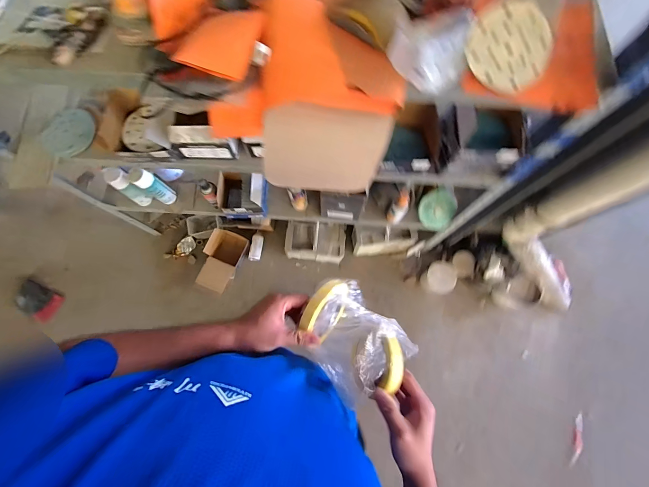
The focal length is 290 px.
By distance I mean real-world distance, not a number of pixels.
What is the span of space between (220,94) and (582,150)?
837 mm

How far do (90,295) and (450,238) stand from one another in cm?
194.8

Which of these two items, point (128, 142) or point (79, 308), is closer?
point (128, 142)

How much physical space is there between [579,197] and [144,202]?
1.581 meters

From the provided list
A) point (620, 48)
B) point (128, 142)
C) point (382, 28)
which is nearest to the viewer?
point (382, 28)

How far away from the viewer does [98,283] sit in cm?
161.4

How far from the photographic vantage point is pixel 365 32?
494mm

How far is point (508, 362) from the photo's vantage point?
1.368m

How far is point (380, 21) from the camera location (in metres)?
0.492

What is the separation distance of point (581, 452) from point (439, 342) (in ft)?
2.416

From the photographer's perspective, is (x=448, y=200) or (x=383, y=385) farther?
(x=448, y=200)

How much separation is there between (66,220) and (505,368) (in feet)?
8.036

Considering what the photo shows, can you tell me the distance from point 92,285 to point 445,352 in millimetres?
1929

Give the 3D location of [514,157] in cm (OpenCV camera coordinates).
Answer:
(46.0, -20.7, 69.7)

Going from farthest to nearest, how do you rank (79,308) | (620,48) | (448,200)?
(79,308) → (448,200) → (620,48)

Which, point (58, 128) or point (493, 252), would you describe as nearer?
point (58, 128)

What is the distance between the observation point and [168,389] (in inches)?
9.30

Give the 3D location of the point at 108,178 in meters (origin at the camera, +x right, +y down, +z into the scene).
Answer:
(-0.804, -0.243, 1.073)

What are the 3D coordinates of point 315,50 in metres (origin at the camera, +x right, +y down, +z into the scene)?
(-0.015, -0.322, 0.481)

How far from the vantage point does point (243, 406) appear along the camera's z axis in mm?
240

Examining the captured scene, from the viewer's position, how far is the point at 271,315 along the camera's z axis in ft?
1.324

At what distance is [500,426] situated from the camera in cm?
132.7

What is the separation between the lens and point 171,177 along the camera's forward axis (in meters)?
1.209
